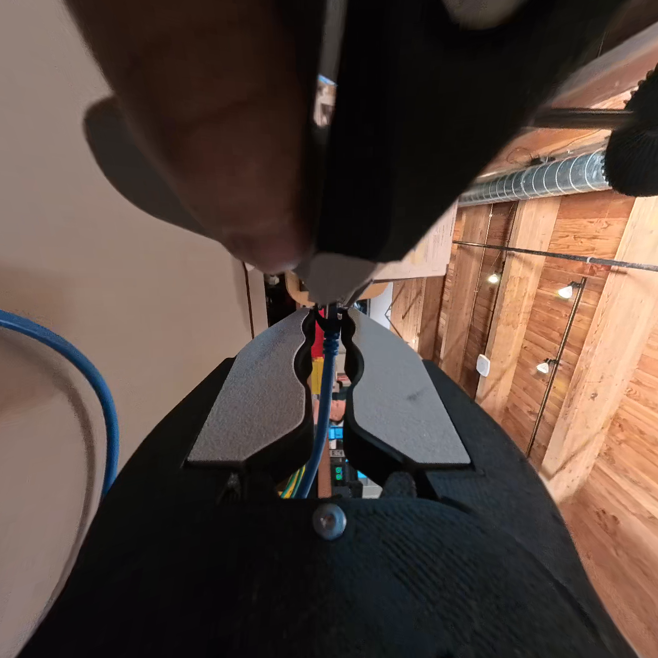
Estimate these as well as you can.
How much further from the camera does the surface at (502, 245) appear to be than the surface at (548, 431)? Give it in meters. 0.77 metres
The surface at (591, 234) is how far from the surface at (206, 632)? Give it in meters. 3.75 metres
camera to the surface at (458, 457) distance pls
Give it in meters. 0.06 metres
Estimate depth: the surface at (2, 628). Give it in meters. 0.12 metres
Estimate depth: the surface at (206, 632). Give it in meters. 0.04 metres
